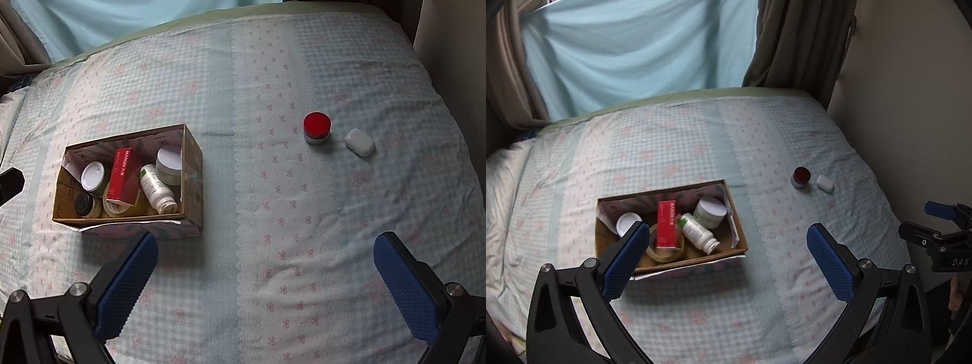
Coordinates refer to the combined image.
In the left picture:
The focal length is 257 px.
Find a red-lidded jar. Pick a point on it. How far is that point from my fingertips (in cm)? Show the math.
Where the fingertips would meet: pixel (266, 232), depth ≈ 12.9 cm
Red-lidded jar: pixel (317, 127), depth ≈ 47.4 cm
Ahead = object depth - fingertip depth = 47.4 - 12.9 = 34.5 cm
Right of the fingertips ≈ 9.8 cm
Down from the fingertips ≈ -10.2 cm
Distance = sqrt(ahead^2 + right^2 + down^2) = sqrt(34.5^2 + 9.8^2 + (-10.2)^2) = 37.3 cm
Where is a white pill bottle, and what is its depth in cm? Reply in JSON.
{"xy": [155, 189], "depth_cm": 43.9}
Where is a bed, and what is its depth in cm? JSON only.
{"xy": [305, 231], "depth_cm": 43.2}
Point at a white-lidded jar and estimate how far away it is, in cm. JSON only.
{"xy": [170, 165], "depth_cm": 43.9}
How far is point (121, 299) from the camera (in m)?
0.074
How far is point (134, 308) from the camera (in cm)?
38.4
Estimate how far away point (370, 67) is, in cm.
56.9
